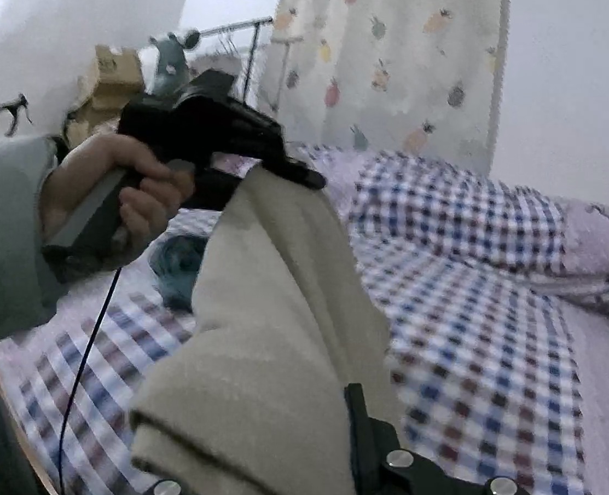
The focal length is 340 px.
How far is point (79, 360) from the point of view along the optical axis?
36.1 centimetres

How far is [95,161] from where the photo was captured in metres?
0.195

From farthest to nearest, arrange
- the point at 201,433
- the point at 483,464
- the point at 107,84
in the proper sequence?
the point at 107,84, the point at 483,464, the point at 201,433

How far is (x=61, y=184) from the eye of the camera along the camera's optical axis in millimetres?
185

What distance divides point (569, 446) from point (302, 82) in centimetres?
178.2

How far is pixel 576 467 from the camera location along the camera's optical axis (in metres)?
0.247

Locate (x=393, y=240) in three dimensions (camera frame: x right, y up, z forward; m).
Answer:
(0.260, 0.025, 0.975)

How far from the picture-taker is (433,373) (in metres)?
0.420

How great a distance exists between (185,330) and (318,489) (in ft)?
1.364

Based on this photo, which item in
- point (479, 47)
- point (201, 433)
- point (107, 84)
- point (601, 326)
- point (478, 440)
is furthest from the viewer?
point (107, 84)

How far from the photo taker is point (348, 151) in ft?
4.389

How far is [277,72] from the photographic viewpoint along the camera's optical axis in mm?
1678

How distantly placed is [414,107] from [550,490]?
1.457 m

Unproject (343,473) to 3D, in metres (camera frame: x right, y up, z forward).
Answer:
(0.009, -0.055, 0.069)

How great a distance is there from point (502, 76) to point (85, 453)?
1652 millimetres

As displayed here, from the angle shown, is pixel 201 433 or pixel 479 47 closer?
pixel 201 433

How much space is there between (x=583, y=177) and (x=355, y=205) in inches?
38.15

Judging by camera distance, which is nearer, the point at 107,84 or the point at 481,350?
the point at 481,350

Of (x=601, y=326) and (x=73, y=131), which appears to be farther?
(x=73, y=131)

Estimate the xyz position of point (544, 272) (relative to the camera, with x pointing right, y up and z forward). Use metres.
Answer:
(0.669, -0.043, 0.770)

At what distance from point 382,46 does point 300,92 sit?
1.596 feet

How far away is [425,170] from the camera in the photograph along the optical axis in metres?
1.060

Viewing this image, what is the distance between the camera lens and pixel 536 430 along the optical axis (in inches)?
12.68
